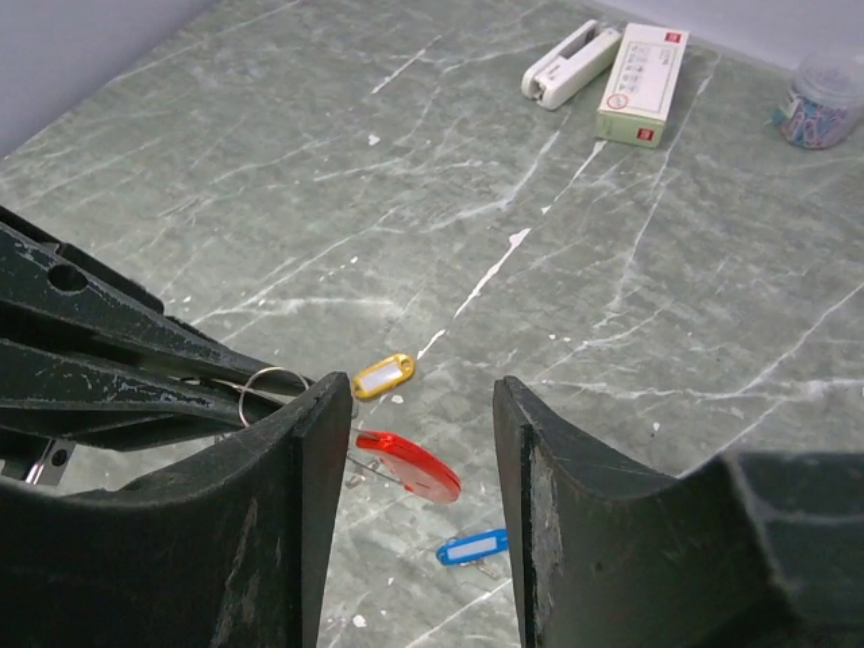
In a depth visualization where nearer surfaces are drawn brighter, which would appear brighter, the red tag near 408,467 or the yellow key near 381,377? The red tag.
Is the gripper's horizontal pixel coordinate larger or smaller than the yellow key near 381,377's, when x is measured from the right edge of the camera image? Smaller.
